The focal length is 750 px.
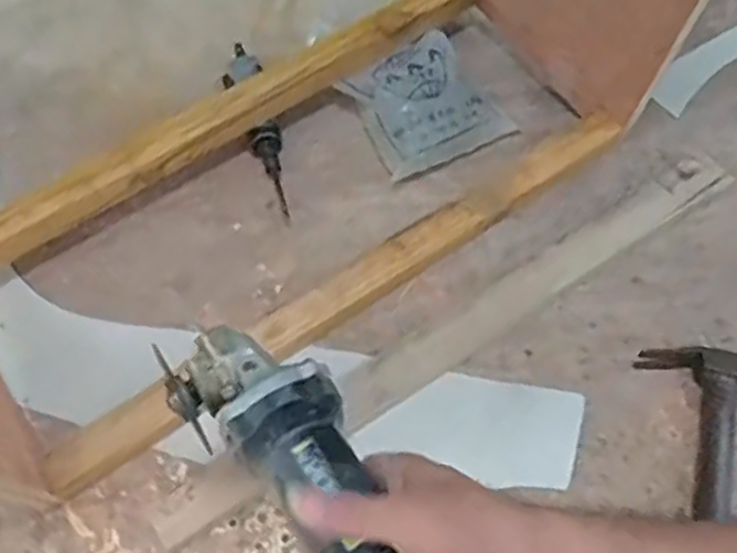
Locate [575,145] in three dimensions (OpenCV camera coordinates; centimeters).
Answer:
(23.2, -14.6, 84.4)

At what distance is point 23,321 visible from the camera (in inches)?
31.77

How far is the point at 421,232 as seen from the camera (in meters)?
0.774

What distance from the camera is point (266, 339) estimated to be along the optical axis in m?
0.736

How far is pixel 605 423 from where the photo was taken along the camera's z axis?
28.44 inches

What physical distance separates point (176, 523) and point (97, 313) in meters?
0.258

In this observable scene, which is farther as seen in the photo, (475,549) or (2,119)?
(2,119)

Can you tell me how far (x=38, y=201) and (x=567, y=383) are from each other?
576 millimetres

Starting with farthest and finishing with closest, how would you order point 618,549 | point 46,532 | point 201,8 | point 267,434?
1. point 201,8
2. point 46,532
3. point 267,434
4. point 618,549

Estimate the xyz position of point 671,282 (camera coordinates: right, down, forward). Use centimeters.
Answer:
(31.9, 0.6, 79.4)

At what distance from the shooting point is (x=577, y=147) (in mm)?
845

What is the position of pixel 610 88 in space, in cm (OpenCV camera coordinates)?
(26.2, -20.3, 81.5)

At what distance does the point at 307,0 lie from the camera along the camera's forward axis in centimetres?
104.0

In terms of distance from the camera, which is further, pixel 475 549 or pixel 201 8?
pixel 201 8

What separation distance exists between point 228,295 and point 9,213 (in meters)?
0.242

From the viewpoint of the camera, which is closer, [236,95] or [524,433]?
[524,433]

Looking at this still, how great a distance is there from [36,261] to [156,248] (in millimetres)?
133

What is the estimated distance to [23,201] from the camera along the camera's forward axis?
788 millimetres

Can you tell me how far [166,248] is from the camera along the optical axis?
0.858 m

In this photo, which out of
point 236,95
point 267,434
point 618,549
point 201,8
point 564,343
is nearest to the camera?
point 618,549

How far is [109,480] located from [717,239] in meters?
0.674

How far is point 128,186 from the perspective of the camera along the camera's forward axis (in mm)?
818

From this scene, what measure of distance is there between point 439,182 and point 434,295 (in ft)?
0.540
